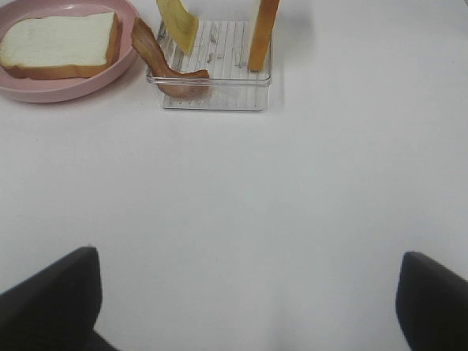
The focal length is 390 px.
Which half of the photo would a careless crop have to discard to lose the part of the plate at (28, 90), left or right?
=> Left.
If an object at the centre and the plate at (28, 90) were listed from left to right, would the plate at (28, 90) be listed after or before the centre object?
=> Before.
